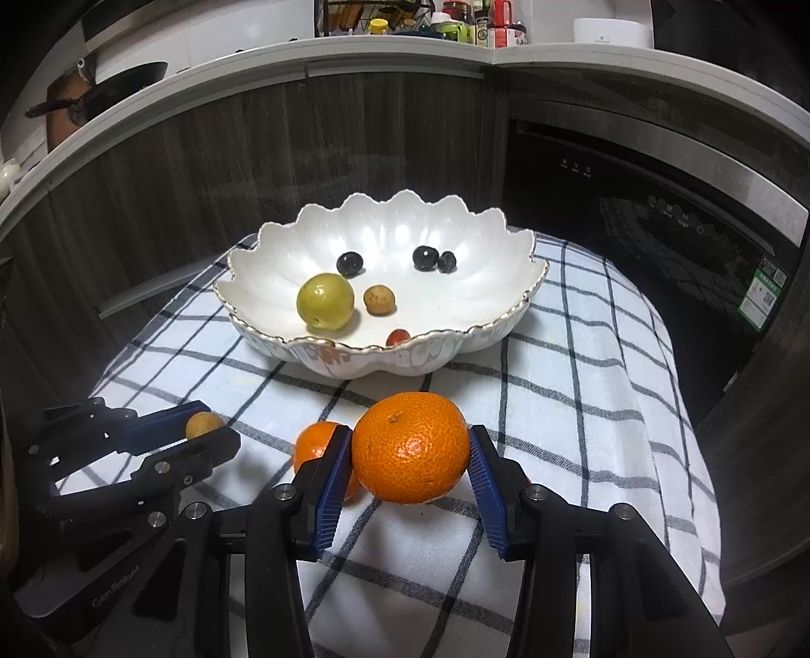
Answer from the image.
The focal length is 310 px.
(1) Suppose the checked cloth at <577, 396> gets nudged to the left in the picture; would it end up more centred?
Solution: yes
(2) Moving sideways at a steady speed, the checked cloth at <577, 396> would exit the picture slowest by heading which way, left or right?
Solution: left
